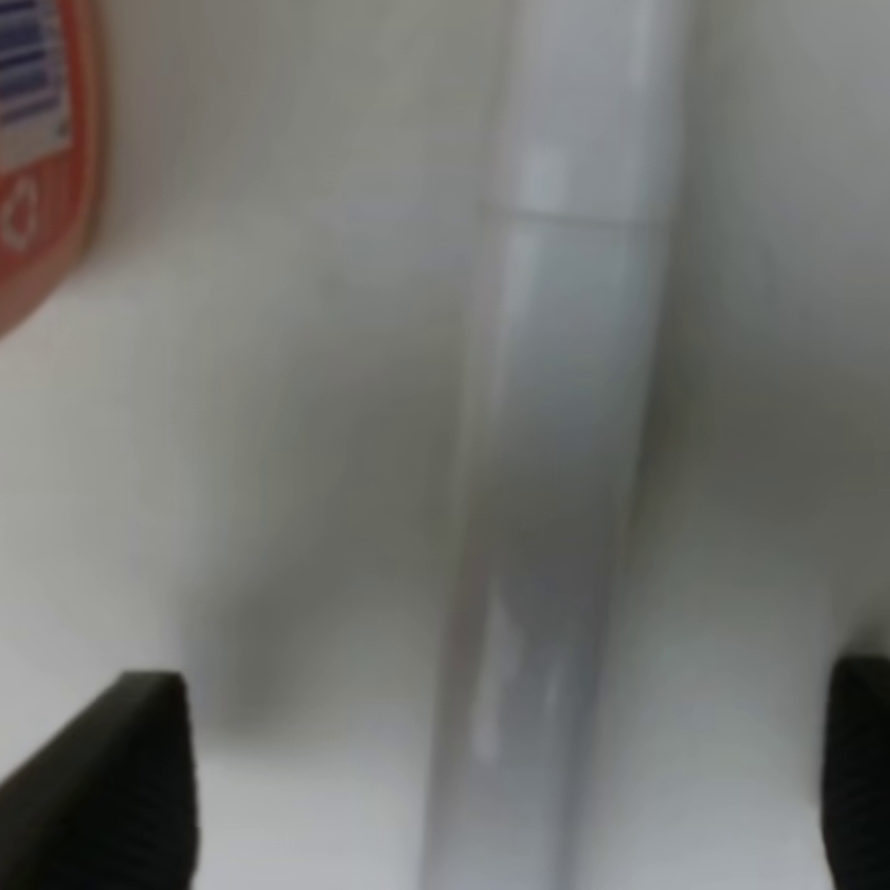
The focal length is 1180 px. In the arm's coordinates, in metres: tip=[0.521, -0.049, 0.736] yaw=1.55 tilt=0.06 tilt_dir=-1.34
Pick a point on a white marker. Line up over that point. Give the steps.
White marker: at (570, 441)
Where the gripper would land: (519, 674)
Gap right in the image ~ 0.005 m
Gap up in the image ~ 0.026 m
Image right, in the arm's axes = (cos(yaw), sin(yaw)) = (cos(1.55), sin(1.55)) = (0.021, 1.000)
Image up, in the arm's axes = (-sin(yaw), cos(yaw)) = (-1.000, 0.021)
Move = gap right * image right + gap up * image up = 0.005 * (0.021, 1.000) + 0.026 * (-1.000, 0.021) = (-0.026, 0.006) m
Goal = tip + move = (0.521, -0.049) + (-0.026, 0.006) = (0.495, -0.043) m
Length of the move = sqrt((-0.026)**2 + 0.006**2) = 0.027 m
Already lined up (within 0.02 m)? 0.027 >= 0.02, so no
